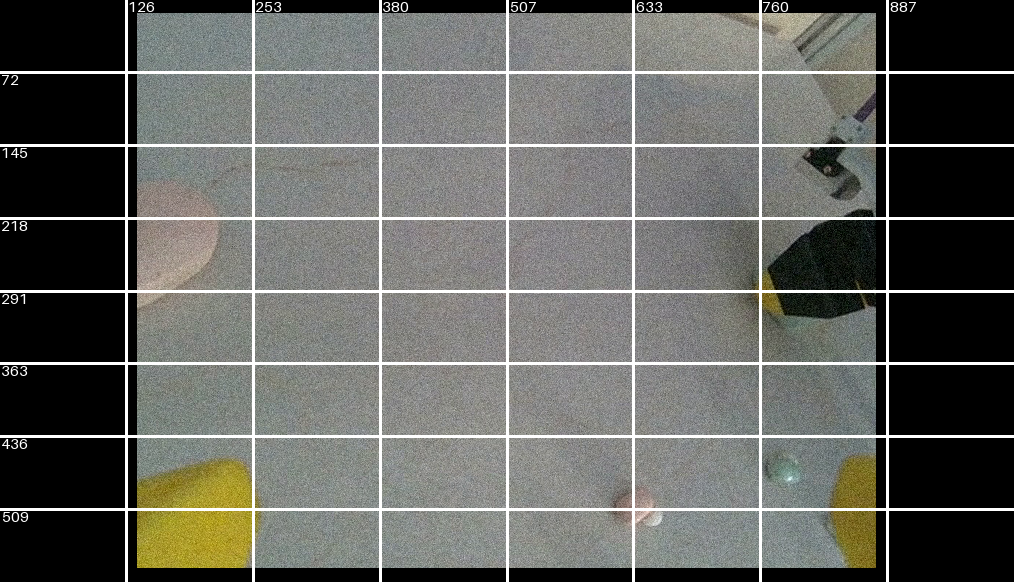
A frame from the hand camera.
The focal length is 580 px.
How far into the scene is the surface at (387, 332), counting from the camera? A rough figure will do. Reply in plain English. Around 288 mm.
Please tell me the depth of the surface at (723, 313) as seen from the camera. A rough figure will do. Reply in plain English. Roughly 418 mm from the viewpoint.
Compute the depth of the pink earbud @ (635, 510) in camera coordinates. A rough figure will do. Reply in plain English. The camera is 297 mm from the pink earbud @ (635, 510).
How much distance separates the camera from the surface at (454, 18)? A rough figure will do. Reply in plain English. About 424 mm from the camera.
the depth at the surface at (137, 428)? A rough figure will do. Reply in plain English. The camera is 224 mm from the surface at (137, 428).
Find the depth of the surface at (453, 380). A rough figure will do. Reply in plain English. Estimated at 293 mm.
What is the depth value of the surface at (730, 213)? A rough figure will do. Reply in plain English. Somewhere near 483 mm.
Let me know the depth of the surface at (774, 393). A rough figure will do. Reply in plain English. 404 mm, roughly.
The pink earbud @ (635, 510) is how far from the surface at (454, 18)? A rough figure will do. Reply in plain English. Straight line: 358 mm.
